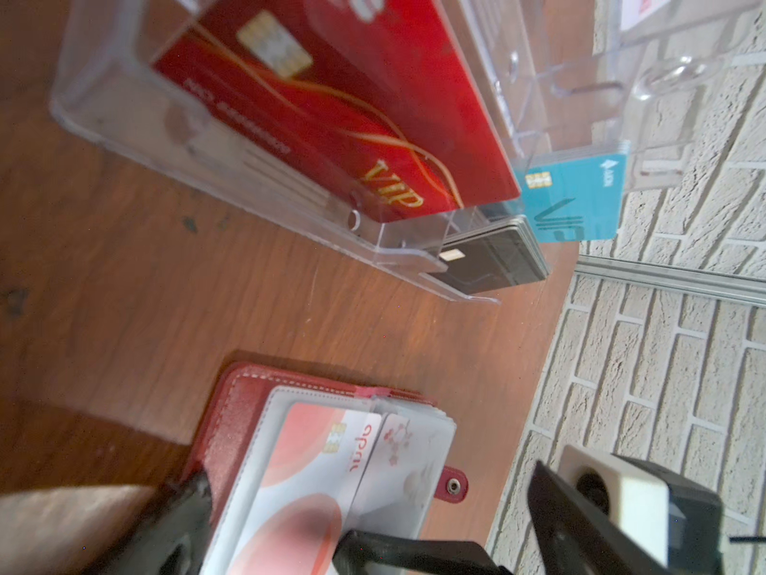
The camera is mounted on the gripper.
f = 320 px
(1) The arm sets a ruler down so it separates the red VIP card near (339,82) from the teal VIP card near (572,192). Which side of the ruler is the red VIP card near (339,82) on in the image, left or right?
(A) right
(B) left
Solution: (B) left
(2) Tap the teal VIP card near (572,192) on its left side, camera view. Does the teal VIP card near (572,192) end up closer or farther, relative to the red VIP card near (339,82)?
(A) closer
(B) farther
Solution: (B) farther
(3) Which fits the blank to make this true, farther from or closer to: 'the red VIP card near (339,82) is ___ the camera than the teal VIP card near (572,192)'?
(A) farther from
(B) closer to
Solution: (B) closer to
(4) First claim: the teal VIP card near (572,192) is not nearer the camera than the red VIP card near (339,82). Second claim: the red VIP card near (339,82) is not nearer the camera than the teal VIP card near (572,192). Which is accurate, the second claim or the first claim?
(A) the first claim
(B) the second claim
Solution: (A) the first claim
